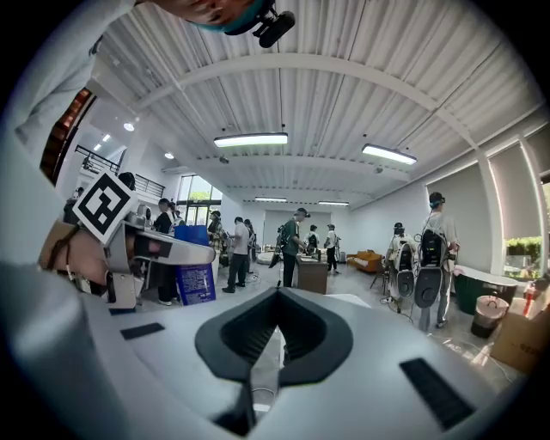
**Question:** How far away does the spot at (350, 201) sit from the point where this was shot?
(A) 664 centimetres
(B) 465 centimetres
**Answer:** B

**Question:** How far away does the spot at (358, 181) sit from the point where this was shot?
(A) 231 centimetres
(B) 353 centimetres
**Answer:** B

**Question:** How far away does the spot at (356, 120) sit from the point where this was shot?
(A) 152 centimetres
(B) 81 centimetres
**Answer:** A

**Question:** How far away does the spot at (308, 152) sit from the point where this was shot?
(A) 88 centimetres
(B) 149 centimetres
(C) 251 centimetres
(D) 52 centimetres
**Answer:** C

**Question:** How far away does the spot at (351, 232) sit from the point where this was shot?
(A) 523 centimetres
(B) 1070 centimetres
(C) 365 centimetres
(D) 748 centimetres
**Answer:** A

**Question:** How far away does the spot at (286, 273) sit from the point where this was shot?
(A) 138 centimetres
(B) 221 centimetres
(C) 356 centimetres
(D) 573 centimetres
**Answer:** B

